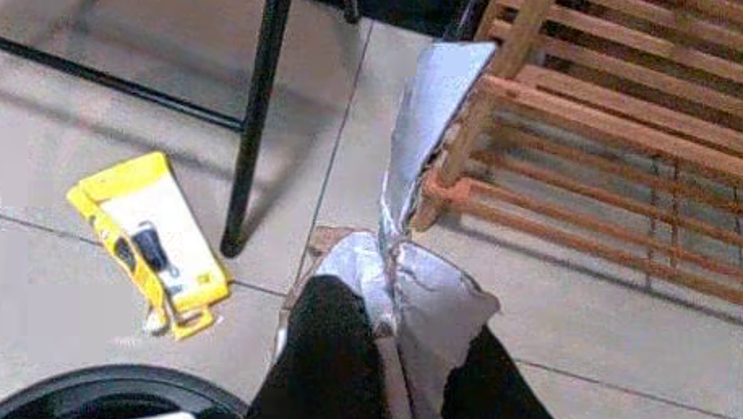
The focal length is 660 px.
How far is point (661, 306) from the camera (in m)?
0.781
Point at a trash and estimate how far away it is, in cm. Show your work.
Location: (135, 208)
Edges: (111, 168), (197, 332)
Apparent span = sqrt((197 - 111)^2 + (332 - 168)^2) = 185 px
True span: about 20.5 cm
Depth = focal length * true span / apparent span = 660 * 20.5 / 185 = 73.1 cm
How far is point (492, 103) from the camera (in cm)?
57.2
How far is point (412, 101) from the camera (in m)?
0.076
